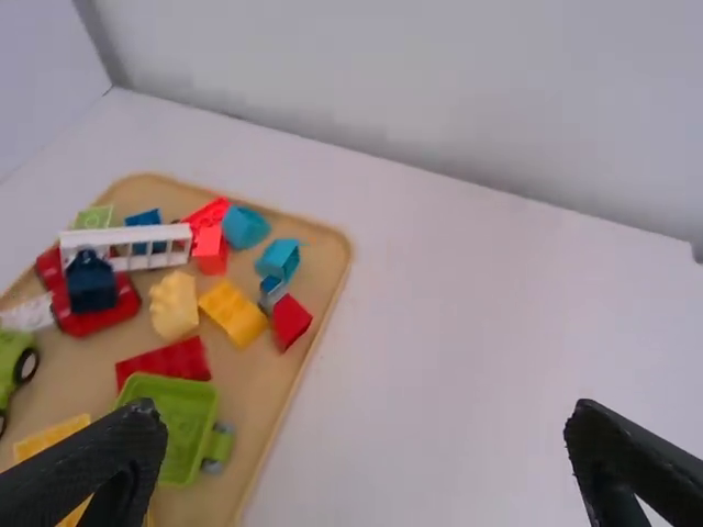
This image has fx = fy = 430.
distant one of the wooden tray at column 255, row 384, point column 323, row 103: point column 323, row 103
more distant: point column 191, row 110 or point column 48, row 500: point column 191, row 110
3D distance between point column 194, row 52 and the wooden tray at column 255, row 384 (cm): 39.6
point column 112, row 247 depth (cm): 37.2
